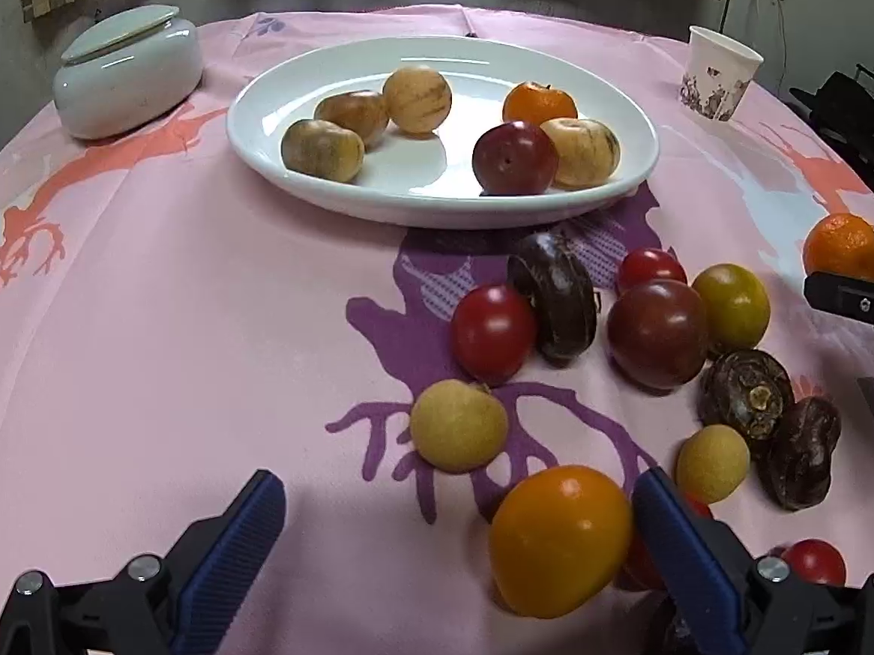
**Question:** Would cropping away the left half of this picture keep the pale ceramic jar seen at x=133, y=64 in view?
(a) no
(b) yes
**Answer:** a

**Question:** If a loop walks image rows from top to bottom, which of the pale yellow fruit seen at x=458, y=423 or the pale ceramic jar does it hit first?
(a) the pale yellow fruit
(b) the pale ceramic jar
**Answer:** b

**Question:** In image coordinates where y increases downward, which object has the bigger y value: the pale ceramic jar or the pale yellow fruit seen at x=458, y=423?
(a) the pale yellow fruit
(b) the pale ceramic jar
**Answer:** a

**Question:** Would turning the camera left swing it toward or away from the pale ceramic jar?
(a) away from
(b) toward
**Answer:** b

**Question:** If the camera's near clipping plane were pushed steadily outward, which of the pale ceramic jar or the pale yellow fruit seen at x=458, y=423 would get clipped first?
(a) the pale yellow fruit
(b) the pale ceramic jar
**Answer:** a

